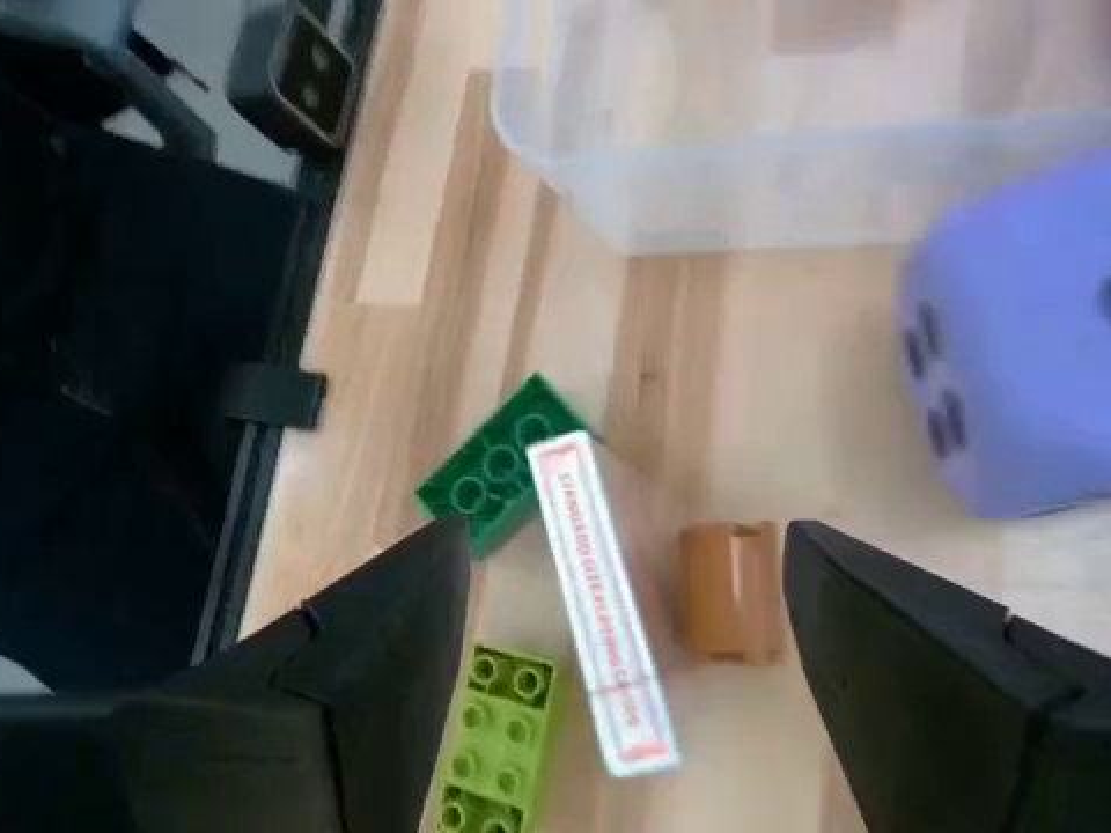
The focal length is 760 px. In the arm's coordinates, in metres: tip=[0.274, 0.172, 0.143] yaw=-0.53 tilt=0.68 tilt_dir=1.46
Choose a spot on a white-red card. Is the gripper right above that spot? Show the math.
White-red card: pixel (593, 607)
Where the gripper would land: (729, 581)
Gap right in the image: about -0.032 m
Gap up in the image: about -0.007 m
Image right, in the arm's axes = (cos(yaw), sin(yaw)) = (cos(-0.53), sin(-0.53)) = (0.863, -0.506)
Image up, in the arm's axes = (-sin(yaw), cos(yaw)) = (0.506, 0.863)
Move = gap right * image right + gap up * image up = -0.032 * (0.863, -0.506) + (-0.007) * (0.506, 0.863) = (-0.031, 0.010) m
New position = tip + move = (0.274, 0.172) + (-0.031, 0.010) = (0.243, 0.182) m
Length of the move = sqrt((-0.031)^2 + 0.010^2) = 0.033 m
Lined up (within 0.02 m)? 0.033 >= 0.02, so no
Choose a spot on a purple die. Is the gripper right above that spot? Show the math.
Purple die: pixel (1102, 348)
Where the gripper would land: (729, 581)
Gap right in the image: about 0.089 m
Gap up in the image: about 0.048 m
Image right, in the arm's axes = (cos(yaw), sin(yaw)) = (cos(-0.53), sin(-0.53)) = (0.863, -0.506)
Image up, in the arm's axes = (-sin(yaw), cos(yaw)) = (0.506, 0.863)
Move = gap right * image right + gap up * image up = 0.089 * (0.863, -0.506) + 0.048 * (0.506, 0.863) = (0.101, -0.004) m
New position = tip + move = (0.274, 0.172) + (0.101, -0.004) = (0.375, 0.168) m
Length of the move = sqrt(0.101^2 + (-0.004)^2) = 0.101 m
Lined up (within 0.02 m)? 0.101 >= 0.02, so no
